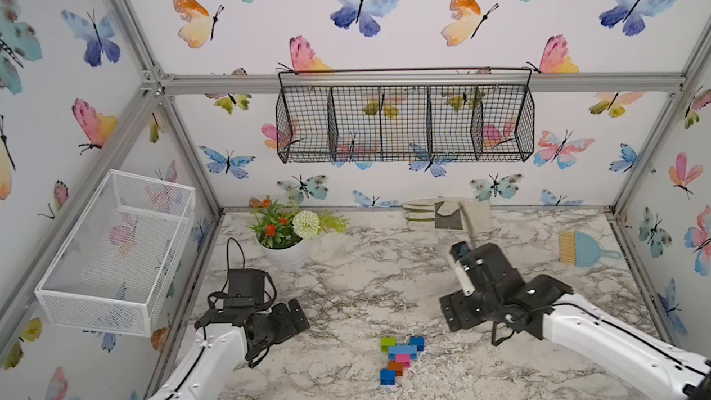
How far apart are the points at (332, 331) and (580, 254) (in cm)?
67.7
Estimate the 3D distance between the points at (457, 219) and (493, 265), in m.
0.58
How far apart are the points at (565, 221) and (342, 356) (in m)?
0.73
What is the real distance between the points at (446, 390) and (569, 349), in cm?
39.9
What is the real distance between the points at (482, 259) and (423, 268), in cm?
48.2
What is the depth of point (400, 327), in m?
0.99
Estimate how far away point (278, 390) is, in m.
0.90
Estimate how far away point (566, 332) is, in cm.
54.4
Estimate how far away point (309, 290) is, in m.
1.06
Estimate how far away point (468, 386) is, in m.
0.91
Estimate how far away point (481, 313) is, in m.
0.71
